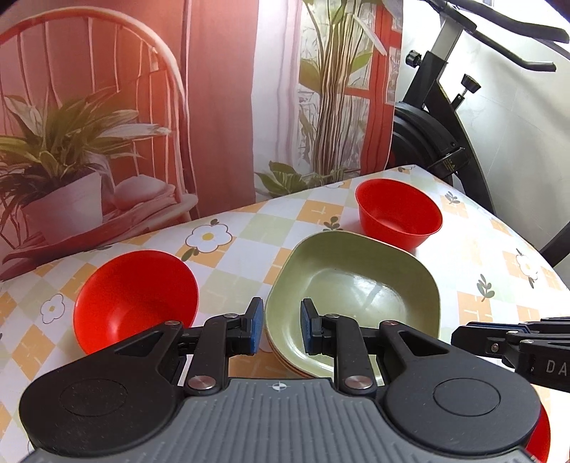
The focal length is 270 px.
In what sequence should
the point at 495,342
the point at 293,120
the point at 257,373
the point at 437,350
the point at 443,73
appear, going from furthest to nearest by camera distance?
the point at 443,73
the point at 293,120
the point at 257,373
the point at 495,342
the point at 437,350

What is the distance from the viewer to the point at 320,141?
526 millimetres

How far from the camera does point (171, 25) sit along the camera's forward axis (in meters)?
0.235

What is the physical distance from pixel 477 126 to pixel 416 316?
2.895 feet

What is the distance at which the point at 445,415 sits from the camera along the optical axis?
39 mm

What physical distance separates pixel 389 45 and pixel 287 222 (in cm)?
49.3

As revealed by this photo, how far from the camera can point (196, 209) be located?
0.460 m

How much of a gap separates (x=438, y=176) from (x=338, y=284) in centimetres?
57.3

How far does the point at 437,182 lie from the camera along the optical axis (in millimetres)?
457

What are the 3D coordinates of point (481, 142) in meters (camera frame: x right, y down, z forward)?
(0.725, -0.349, 0.700)

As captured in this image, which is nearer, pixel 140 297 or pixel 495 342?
pixel 495 342

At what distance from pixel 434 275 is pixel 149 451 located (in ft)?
1.082

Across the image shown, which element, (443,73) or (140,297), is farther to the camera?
(443,73)

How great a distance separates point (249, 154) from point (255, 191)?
0.080 meters

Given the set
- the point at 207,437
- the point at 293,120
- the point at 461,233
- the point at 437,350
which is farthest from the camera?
the point at 293,120

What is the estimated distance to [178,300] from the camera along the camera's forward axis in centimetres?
22.9

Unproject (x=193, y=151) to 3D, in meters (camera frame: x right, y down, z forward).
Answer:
(-0.139, -0.143, 0.398)

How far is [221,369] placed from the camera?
0.212 feet

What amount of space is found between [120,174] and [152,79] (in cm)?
15.0

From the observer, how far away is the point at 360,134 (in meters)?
0.564

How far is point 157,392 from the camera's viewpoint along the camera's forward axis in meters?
0.052

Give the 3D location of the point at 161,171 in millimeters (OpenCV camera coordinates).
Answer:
(-188, -110, 385)

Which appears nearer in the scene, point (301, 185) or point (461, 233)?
point (461, 233)
